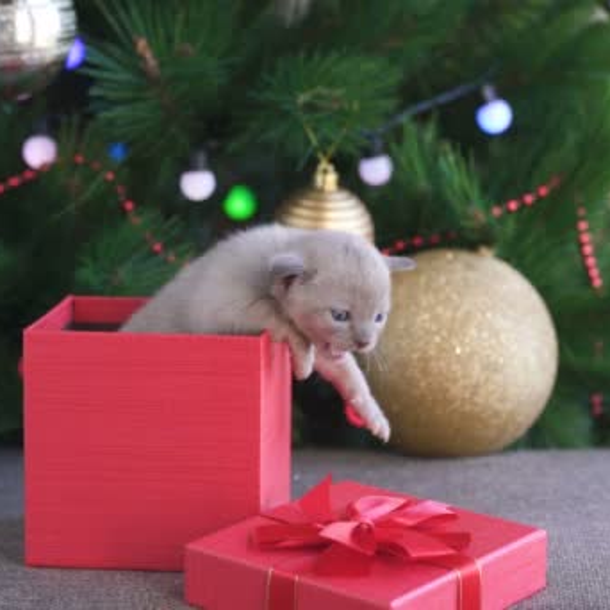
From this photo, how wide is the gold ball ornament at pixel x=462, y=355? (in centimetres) About 10.6 centimetres.
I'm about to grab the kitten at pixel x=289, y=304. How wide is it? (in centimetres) About 6.3 centimetres.
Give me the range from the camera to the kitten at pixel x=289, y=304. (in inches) About 35.0 inches.
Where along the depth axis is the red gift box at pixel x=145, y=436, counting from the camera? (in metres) About 0.900 metres.
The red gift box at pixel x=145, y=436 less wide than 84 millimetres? No.
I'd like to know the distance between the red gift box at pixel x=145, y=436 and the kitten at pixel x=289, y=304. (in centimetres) About 8.6 centimetres.
